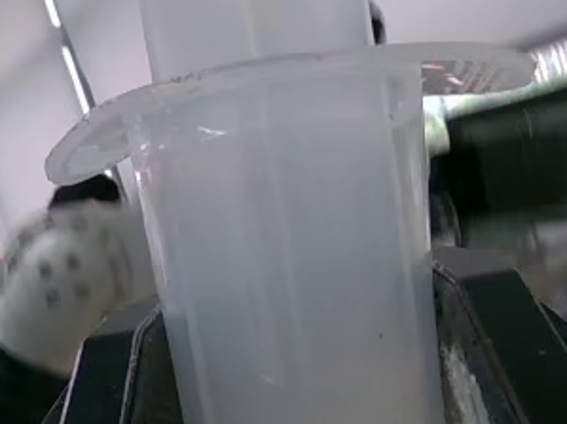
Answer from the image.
estimated depth of point <410, 205>:
8.3 centimetres
distance between point <410, 205> and point <190, 332>:
2.8 centimetres
spatial distance point <203, 324> to point <237, 406>:
1.0 centimetres
depth at point <203, 324>:
8.3 centimetres
point <237, 406> depth value:
8.4 centimetres
point <332, 207> depth value:
8.2 centimetres
point <315, 419> camera distance:
8.3 centimetres
point <433, 269> depth (from camera):
8.8 centimetres
